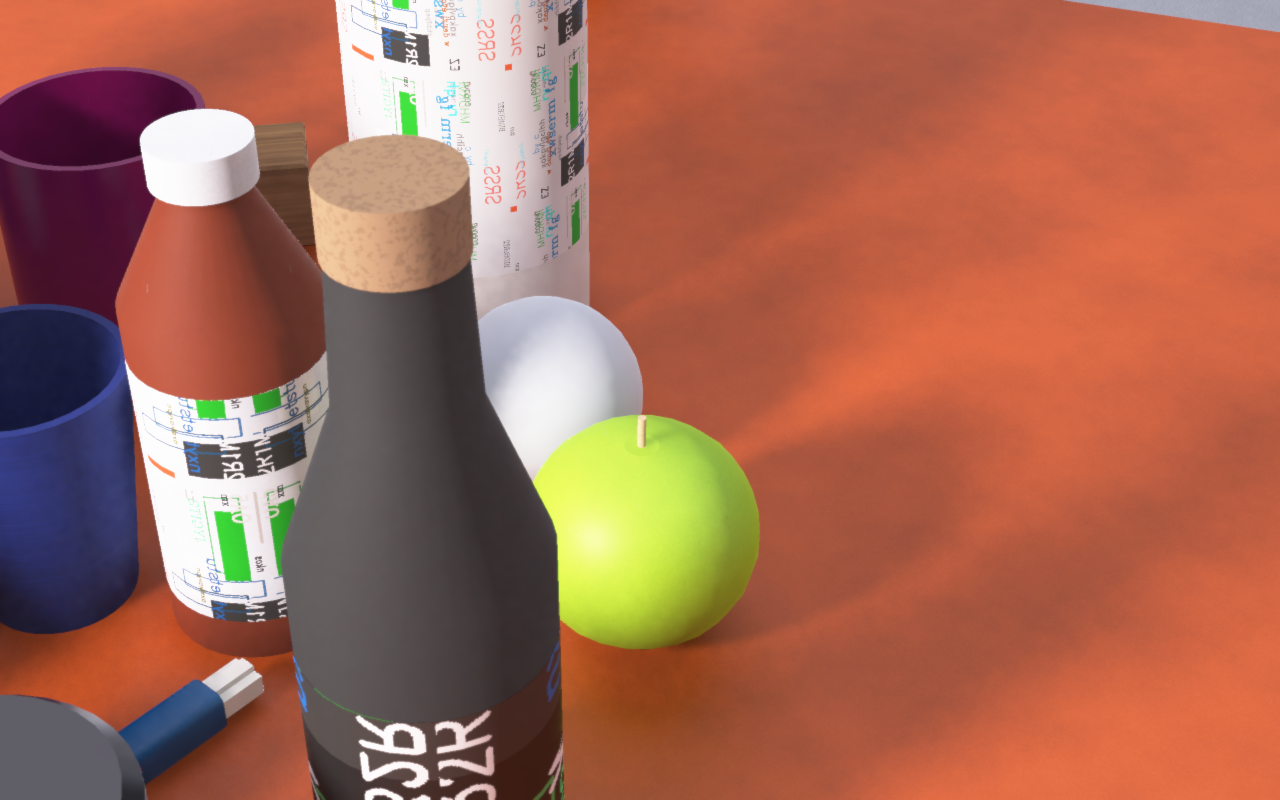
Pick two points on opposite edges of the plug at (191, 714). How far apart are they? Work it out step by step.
Real size: about 1.6 cm
Opposite edges: (176, 691), (208, 738)
Apparent size = sqrt((208 - 176)^2 + (738 - 691)^2) = 57 px
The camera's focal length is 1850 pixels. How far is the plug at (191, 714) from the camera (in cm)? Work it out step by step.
Depth = focal length * real size / apparent size = 1850 * 1.6 / 57 = 51.9 cm
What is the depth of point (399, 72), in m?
0.626
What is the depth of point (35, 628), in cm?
57.6
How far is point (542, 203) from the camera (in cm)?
66.4
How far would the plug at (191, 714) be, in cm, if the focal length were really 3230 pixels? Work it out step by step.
Depth = focal length * real size / apparent size = 3230 * 1.6 / 57 = 90.7 cm
